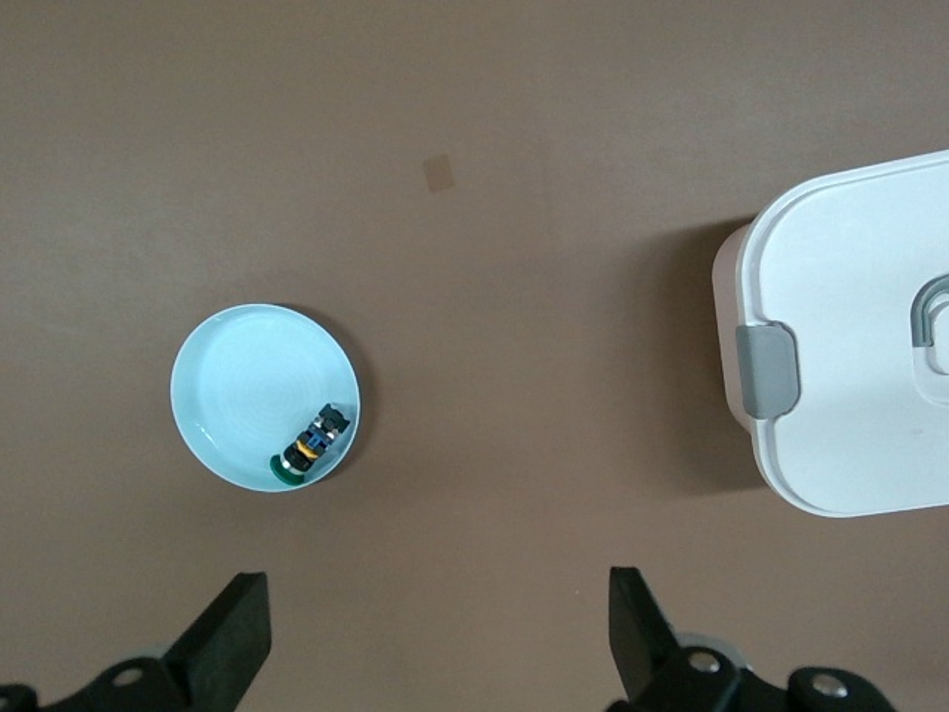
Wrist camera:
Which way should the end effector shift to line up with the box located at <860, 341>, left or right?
right
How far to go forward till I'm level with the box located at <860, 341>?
about 22.2 centimetres
